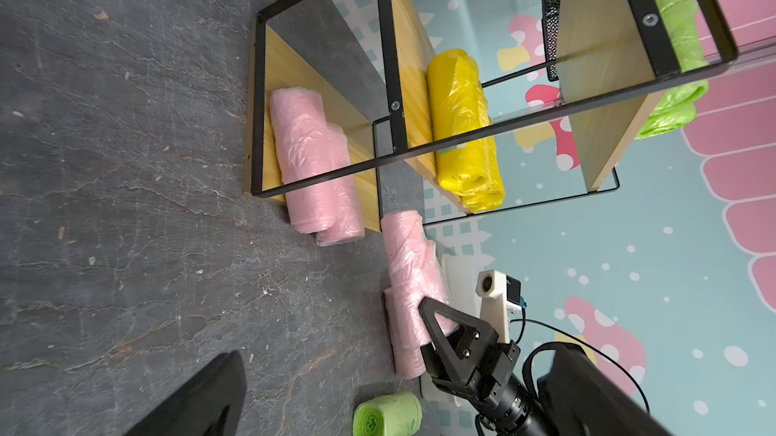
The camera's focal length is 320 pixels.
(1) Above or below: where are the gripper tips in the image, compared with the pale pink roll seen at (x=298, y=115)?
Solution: below
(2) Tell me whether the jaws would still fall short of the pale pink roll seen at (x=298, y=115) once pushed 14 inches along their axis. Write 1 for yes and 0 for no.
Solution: 0
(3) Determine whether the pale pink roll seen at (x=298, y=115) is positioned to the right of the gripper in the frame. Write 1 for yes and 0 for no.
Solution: 0
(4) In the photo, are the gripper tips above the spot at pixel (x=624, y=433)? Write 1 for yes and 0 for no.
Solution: 1
